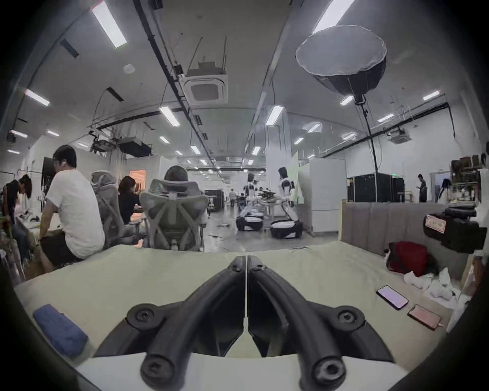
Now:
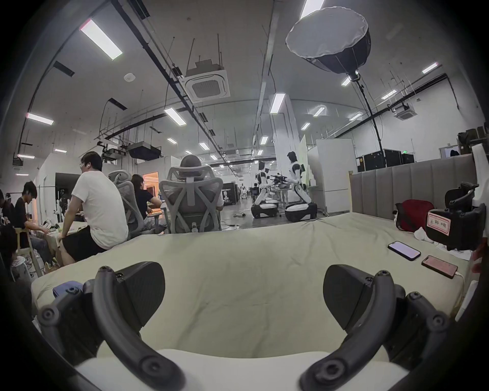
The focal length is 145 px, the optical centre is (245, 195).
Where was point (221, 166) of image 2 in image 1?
[210, 171]
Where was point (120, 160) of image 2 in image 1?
[110, 153]
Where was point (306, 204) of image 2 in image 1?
[292, 222]
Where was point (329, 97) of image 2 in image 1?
[326, 114]
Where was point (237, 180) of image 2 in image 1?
[225, 186]
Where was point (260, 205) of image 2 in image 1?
[246, 217]
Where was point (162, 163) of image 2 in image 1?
[151, 162]
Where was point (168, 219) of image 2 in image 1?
[148, 230]
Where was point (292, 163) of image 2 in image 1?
[282, 178]
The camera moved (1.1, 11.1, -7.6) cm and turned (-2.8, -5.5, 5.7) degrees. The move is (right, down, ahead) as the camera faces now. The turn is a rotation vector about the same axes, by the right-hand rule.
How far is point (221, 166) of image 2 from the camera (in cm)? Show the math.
In image 1: (210, 171)
Lens distortion: small
Without the rotation = (210, 171) rotated by (2.8, 5.5, -5.7) degrees = (222, 167)
Disparity in x = 222 - 221 = 1 px, too small to triangulate
Depth ≈ 811.2 cm
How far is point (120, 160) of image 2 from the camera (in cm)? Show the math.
In image 1: (110, 153)
Lens distortion: too large to triangulate
Depth ≈ 551.6 cm
